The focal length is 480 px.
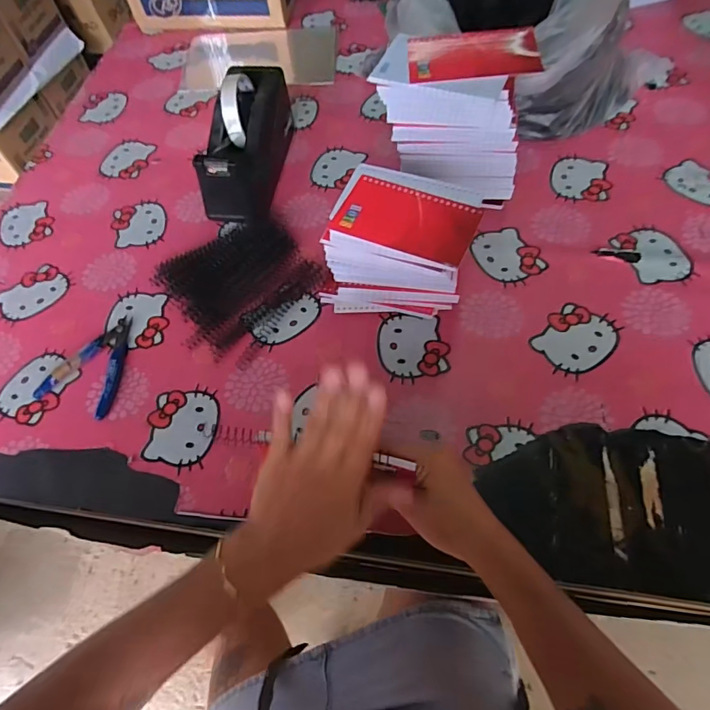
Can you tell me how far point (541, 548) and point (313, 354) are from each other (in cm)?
28.6

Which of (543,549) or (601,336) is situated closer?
(543,549)

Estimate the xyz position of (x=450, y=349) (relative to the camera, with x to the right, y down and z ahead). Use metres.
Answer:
(0.102, -0.006, 0.511)

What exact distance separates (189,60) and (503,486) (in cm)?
92.7

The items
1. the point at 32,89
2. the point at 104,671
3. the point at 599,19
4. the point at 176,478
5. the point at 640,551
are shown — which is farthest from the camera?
the point at 32,89

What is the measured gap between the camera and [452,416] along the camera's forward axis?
47.2cm

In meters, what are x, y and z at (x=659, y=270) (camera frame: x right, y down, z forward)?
(0.345, -0.096, 0.541)

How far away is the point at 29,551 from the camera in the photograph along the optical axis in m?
1.291

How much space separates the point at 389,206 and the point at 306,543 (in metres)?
0.313

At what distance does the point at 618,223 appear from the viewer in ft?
1.909

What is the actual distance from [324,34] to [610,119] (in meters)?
0.531

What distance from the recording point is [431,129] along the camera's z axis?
51.5 cm

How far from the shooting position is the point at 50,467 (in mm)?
471

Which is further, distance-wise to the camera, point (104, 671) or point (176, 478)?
point (176, 478)

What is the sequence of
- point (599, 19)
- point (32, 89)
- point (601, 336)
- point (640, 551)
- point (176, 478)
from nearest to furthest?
point (640, 551) < point (176, 478) < point (601, 336) < point (599, 19) < point (32, 89)

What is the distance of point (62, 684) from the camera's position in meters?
0.307

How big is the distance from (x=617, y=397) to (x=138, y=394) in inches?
19.34

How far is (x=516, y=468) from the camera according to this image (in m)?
0.441

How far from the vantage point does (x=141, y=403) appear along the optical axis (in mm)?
502

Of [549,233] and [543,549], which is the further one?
[549,233]

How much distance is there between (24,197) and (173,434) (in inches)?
18.64

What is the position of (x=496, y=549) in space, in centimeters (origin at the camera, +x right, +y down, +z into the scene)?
(10.5, 14.4, 35.4)

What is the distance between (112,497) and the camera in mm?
457
